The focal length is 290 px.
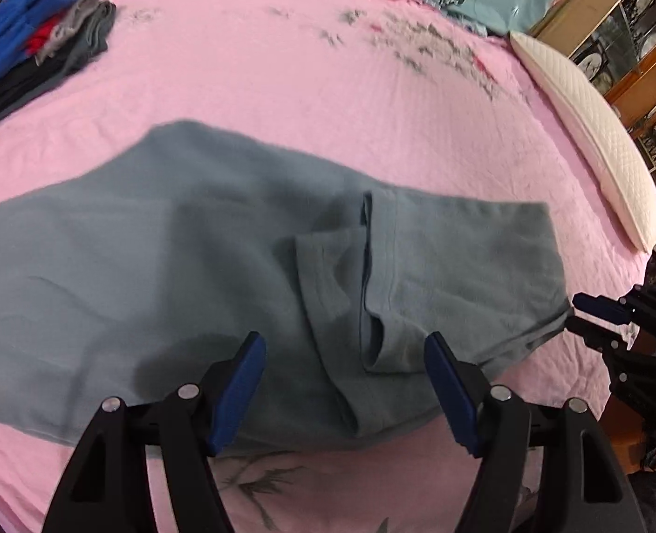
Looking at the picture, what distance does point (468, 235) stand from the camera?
17.5 cm

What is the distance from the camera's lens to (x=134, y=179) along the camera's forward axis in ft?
0.437

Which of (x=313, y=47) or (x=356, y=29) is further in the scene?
(x=356, y=29)

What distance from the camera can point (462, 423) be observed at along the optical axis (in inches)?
2.61

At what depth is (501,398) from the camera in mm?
65

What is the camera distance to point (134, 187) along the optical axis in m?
0.132

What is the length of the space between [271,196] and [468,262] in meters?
0.128

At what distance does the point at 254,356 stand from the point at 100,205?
124 millimetres

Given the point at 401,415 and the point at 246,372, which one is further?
the point at 401,415

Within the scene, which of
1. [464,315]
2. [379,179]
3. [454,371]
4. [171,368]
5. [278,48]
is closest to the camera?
[454,371]

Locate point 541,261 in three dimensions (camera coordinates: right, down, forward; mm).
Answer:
(166, -4, 179)

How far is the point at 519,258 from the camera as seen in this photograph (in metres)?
0.178

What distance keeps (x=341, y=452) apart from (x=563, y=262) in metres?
0.298

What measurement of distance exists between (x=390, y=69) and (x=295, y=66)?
0.379 ft

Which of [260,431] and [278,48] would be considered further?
[278,48]

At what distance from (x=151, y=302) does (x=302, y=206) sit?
9.4 cm

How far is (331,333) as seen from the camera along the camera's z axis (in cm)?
13.7

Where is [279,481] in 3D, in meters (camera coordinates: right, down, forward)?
(-0.025, 0.105, 0.110)

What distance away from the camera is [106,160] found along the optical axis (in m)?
0.140

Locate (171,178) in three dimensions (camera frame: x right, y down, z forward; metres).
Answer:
(-0.090, -0.049, 0.140)

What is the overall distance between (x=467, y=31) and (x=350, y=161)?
63.0cm

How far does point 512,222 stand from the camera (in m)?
0.186

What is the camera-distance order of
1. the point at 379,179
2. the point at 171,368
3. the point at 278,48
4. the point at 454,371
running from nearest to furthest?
the point at 454,371
the point at 171,368
the point at 379,179
the point at 278,48
